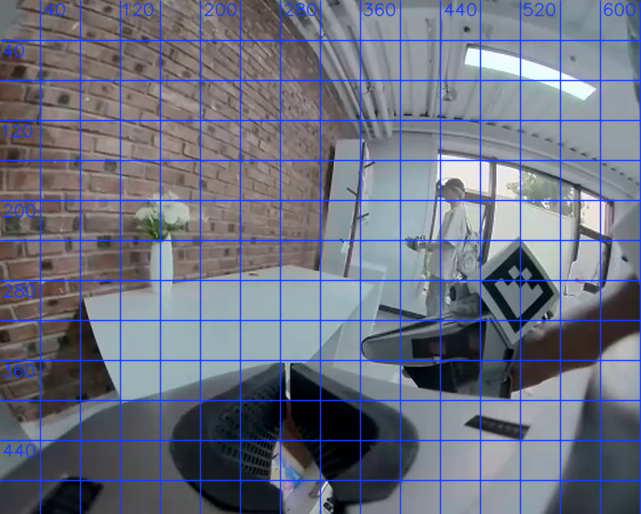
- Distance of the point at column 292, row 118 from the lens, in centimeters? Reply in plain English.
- Measured from the camera, the point at column 292, row 118 is 119.9 centimetres away.
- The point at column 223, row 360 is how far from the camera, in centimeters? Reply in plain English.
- The distance between the lens and the point at column 223, row 360 is 32.3 centimetres.
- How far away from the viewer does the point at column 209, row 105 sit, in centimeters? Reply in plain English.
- The depth of the point at column 209, row 105 is 63.8 centimetres.
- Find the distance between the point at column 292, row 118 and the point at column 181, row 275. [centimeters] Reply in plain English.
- From the point at column 292, row 118 to the point at column 181, row 275 it is 120.3 centimetres.
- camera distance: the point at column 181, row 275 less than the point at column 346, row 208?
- yes
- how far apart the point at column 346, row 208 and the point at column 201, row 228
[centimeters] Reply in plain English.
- The straight-line distance between the point at column 346, row 208 and the point at column 201, row 228 is 136.2 centimetres.
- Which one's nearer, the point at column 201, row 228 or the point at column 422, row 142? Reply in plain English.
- Between the point at column 201, row 228 and the point at column 422, row 142, the one more in the foreground is the point at column 201, row 228.
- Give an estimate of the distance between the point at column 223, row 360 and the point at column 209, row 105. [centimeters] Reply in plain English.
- A string stretched from the point at column 223, row 360 to the point at column 209, row 105 would measure 93.6 centimetres.
